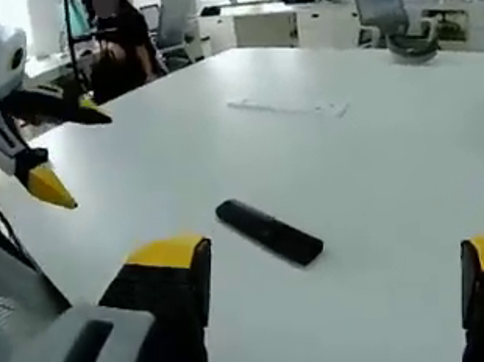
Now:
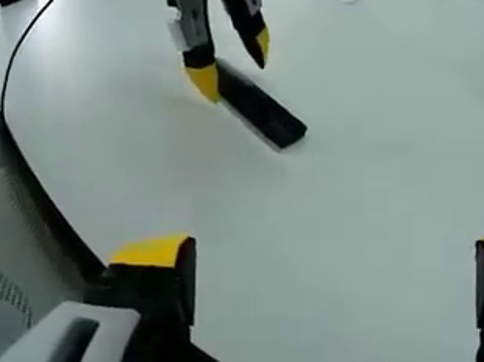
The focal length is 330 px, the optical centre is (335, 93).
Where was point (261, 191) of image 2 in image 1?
[295, 305]
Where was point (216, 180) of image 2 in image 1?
[253, 304]
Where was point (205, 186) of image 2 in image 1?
[245, 311]
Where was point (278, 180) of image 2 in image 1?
[308, 292]
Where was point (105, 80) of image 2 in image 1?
[135, 235]
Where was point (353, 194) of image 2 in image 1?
[378, 287]
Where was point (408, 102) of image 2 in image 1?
[411, 190]
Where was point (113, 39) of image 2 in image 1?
[133, 197]
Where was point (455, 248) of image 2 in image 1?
out of view
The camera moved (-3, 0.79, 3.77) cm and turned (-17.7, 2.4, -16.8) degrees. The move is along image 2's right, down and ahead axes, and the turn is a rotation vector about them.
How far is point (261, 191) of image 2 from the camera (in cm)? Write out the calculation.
Match in image 1: (295, 305)
Lens distortion: too large to triangulate
Estimated depth ≈ 26.8 cm
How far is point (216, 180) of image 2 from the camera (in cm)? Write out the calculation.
Match in image 1: (253, 304)
Lens distortion: too large to triangulate
Estimated depth ≈ 26.6 cm
